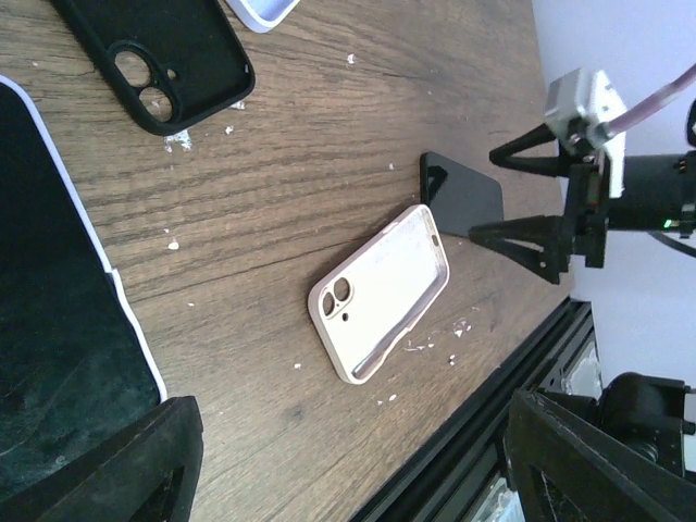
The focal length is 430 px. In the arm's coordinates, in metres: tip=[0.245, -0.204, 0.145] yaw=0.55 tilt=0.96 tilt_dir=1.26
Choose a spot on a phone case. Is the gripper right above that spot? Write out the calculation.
Phone case: at (371, 301)
Spot straight below the gripper: (138, 375)
Gap right in the picture: about 0.162 m
Gap up in the picture: about 0.036 m
Picture right, in the arm's axes = (cos(yaw), sin(yaw)) = (cos(0.55), sin(0.55)) = (0.853, 0.523)
Picture up, in the arm's axes = (-sin(yaw), cos(yaw)) = (-0.523, 0.853)
Move = gap right * picture right + gap up * picture up = 0.162 * (0.853, 0.523) + 0.036 * (-0.523, 0.853) = (0.119, 0.115) m
New position = tip + move = (0.245, -0.204) + (0.119, 0.115) = (0.364, -0.089) m
Length of the move = sqrt(0.119^2 + 0.115^2) = 0.165 m
Lined up (within 0.02 m)? 0.165 >= 0.02, so no
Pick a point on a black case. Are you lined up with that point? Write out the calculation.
Black case: at (185, 37)
Spot straight below the gripper: (138, 375)
Gap right in the picture: about 0.015 m
Gap up in the picture: about 0.167 m
Picture right, in the arm's axes = (cos(yaw), sin(yaw)) = (cos(0.55), sin(0.55)) = (0.853, 0.523)
Picture up, in the arm's axes = (-sin(yaw), cos(yaw)) = (-0.523, 0.853)
Move = gap right * picture right + gap up * picture up = 0.015 * (0.853, 0.523) + 0.167 * (-0.523, 0.853) = (-0.075, 0.150) m
New position = tip + move = (0.245, -0.204) + (-0.075, 0.150) = (0.170, -0.054) m
Length of the move = sqrt((-0.075)^2 + 0.150^2) = 0.168 m
Lined up (within 0.02 m)? 0.168 >= 0.02, so no
